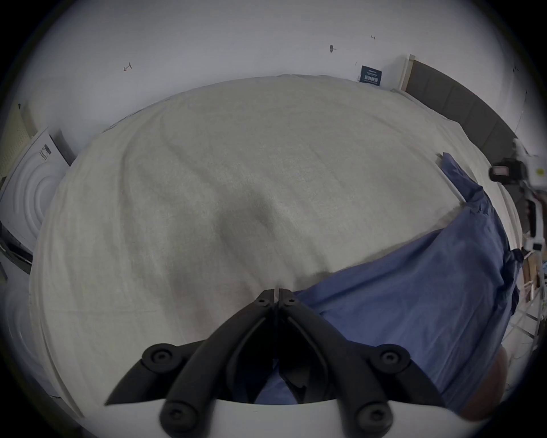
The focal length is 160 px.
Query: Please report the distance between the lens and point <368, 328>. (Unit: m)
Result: 0.099
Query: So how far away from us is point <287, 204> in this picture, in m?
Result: 0.155
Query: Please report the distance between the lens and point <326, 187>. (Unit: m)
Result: 0.167
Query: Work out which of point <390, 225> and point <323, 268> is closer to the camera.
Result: point <323, 268>
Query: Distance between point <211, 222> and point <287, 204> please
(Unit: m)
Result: 0.074
